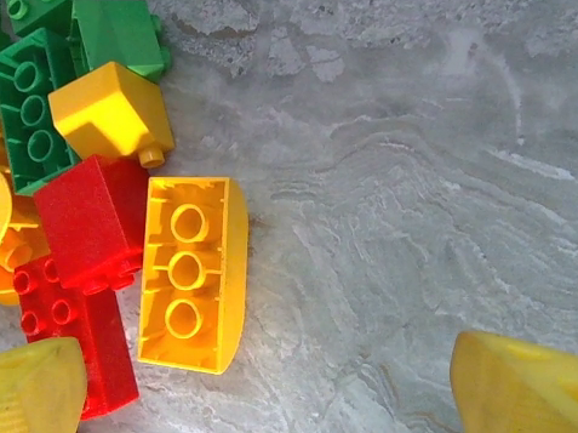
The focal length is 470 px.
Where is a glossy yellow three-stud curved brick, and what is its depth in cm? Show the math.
Position in the image: (193, 272)
Endpoints: (188, 368), (201, 177)
Size in pixels = sqrt((201 - 188)**2 + (368 - 177)**2) = 191 px
Real size ~ 6.4 cm
Distance from the camera = focal length * real size / size in pixels = 470 * 6.4 / 191 = 15.7 cm
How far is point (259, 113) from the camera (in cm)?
18.3
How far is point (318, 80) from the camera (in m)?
0.18
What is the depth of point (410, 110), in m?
0.16
